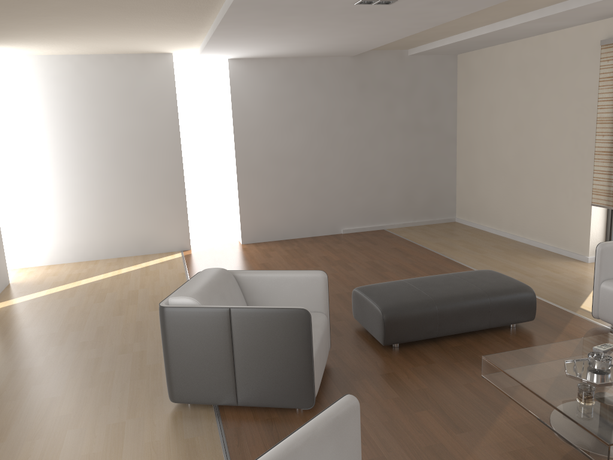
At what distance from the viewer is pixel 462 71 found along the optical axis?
25.5ft

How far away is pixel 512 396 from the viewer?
2.80 m

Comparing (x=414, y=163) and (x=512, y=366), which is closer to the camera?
(x=512, y=366)

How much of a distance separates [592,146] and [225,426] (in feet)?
15.7

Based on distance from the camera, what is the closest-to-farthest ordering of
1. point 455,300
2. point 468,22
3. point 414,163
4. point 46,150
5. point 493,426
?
point 493,426, point 455,300, point 468,22, point 46,150, point 414,163

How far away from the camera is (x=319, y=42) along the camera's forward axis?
5.95 meters

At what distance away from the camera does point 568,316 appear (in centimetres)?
433

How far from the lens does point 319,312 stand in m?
3.65

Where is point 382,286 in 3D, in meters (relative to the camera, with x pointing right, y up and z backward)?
(0.61, -0.45, -4.25)

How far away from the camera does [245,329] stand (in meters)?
2.99

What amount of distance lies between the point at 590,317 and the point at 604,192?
5.86 feet

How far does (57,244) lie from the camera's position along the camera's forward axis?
22.4ft

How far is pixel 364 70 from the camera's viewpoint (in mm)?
7518

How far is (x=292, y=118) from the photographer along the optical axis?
7361 millimetres

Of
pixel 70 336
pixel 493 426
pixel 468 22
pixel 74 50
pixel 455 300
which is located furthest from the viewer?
pixel 74 50

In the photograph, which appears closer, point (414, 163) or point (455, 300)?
point (455, 300)

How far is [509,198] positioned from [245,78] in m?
3.85

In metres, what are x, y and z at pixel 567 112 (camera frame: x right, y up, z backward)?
(2.89, 1.30, -5.89)

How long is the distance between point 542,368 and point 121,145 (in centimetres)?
569

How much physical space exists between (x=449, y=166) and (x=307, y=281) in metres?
5.21

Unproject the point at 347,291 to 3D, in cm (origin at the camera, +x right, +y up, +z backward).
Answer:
(40, -61, -522)

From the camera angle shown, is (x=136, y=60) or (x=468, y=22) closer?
(x=468, y=22)

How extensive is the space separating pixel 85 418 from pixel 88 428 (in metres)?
0.13
